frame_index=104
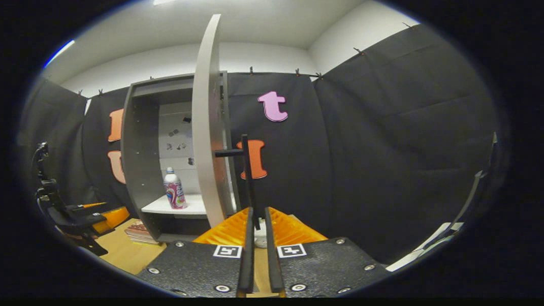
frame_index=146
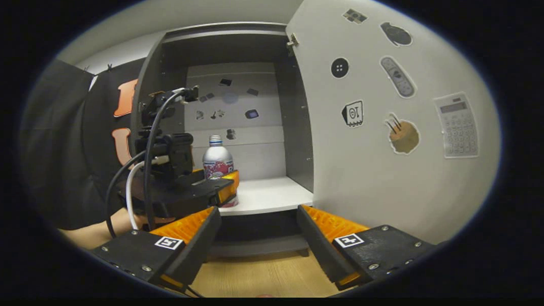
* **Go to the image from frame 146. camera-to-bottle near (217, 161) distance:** 34.4 centimeters
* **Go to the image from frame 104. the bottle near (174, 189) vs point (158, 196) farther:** point (158, 196)
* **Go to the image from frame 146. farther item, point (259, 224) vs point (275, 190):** point (259, 224)
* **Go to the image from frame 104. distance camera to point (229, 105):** 101.6 centimeters
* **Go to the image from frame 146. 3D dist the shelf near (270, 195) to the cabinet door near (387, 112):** 36.8 centimeters
